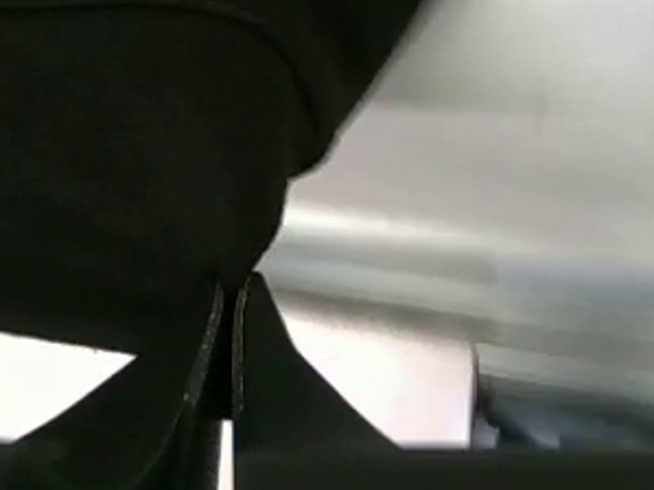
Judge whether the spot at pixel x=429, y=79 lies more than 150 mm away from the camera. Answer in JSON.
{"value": true}
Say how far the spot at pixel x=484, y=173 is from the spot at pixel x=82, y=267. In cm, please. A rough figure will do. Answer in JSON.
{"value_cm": 15}
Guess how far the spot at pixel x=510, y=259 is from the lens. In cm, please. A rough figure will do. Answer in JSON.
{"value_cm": 29}
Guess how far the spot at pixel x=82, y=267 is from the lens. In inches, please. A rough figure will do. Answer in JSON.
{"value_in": 7}
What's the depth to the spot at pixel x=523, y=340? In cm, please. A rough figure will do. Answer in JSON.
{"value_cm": 31}
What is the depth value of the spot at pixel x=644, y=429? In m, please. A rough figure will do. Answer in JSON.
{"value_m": 0.30}
